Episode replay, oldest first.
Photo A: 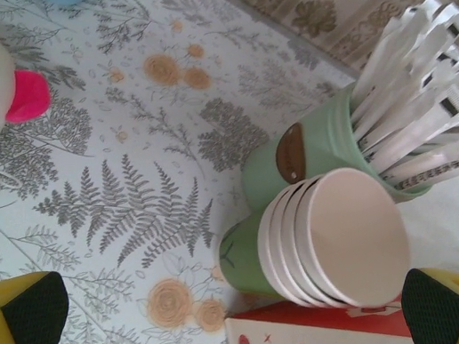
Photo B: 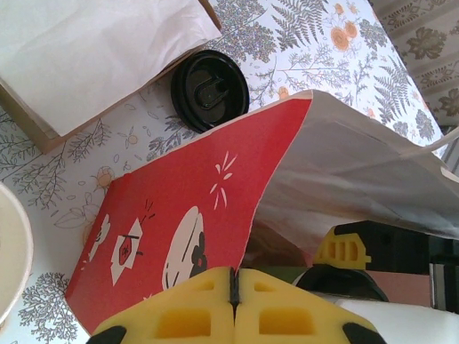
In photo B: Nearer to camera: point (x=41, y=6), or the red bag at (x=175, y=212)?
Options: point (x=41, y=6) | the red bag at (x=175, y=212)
the red bag at (x=175, y=212)
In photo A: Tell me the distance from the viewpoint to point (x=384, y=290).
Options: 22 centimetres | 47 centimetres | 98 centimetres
22 centimetres
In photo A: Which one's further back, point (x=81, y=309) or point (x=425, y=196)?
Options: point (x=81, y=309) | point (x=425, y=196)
point (x=425, y=196)
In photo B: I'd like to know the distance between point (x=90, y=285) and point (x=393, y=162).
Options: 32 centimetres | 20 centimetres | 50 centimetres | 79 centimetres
20 centimetres
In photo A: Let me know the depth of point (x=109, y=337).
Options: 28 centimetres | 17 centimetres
28 centimetres
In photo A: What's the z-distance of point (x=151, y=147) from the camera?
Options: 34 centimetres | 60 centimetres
34 centimetres
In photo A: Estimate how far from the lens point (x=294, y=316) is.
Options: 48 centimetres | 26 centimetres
26 centimetres
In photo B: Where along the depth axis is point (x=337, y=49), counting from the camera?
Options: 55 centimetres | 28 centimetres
55 centimetres
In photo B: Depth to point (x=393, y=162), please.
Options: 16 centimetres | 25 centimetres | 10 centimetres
16 centimetres
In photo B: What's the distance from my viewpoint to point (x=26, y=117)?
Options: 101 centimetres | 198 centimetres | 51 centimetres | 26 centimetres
26 centimetres
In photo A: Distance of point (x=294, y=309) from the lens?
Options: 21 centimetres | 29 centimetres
29 centimetres
